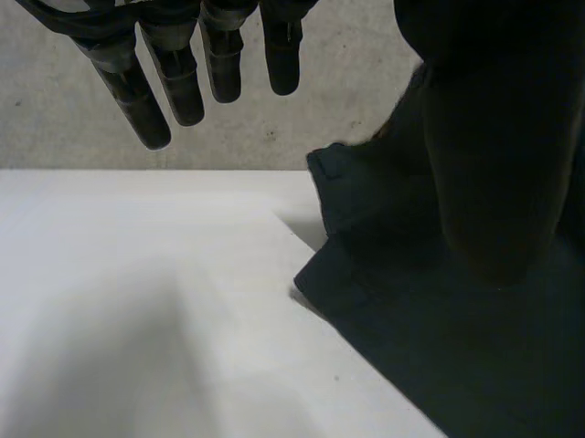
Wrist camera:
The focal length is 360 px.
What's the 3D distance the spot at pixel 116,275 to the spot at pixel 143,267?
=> 23 mm
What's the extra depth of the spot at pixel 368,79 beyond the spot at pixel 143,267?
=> 487 mm
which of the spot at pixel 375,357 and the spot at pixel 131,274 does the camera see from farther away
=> the spot at pixel 131,274
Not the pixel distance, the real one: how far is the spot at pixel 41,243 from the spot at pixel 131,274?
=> 111 mm
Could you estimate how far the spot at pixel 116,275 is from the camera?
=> 289 mm
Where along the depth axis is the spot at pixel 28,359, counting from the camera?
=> 195 mm
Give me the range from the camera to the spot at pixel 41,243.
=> 331 mm
